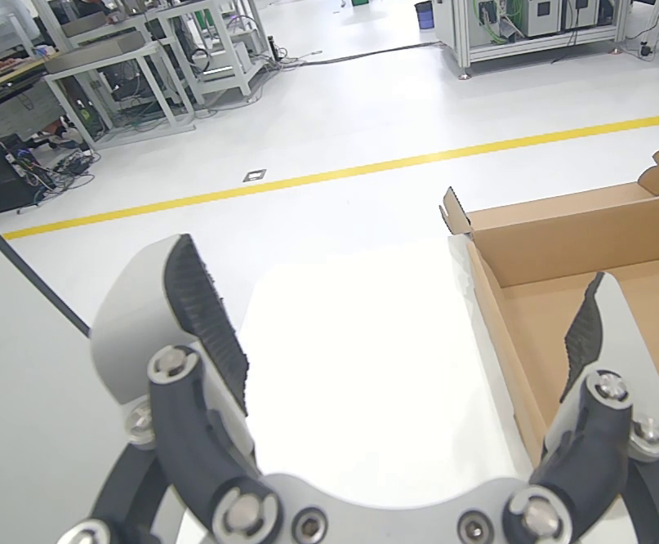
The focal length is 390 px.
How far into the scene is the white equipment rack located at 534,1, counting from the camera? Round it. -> 2.3 metres
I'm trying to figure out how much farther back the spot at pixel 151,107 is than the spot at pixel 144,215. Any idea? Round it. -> 1.5 metres
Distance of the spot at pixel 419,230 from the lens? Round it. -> 1.6 metres
